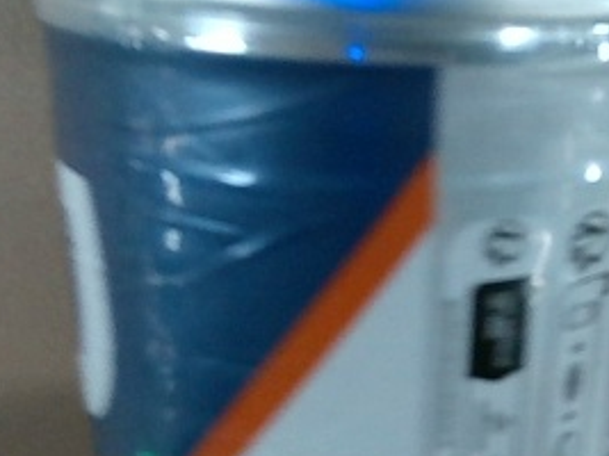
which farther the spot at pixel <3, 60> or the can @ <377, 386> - the spot at pixel <3, 60>
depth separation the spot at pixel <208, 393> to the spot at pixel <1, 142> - 0.06 m
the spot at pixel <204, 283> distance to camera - 0.10 m
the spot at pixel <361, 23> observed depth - 0.09 m
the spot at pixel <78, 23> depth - 0.10 m
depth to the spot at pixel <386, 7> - 0.09 m
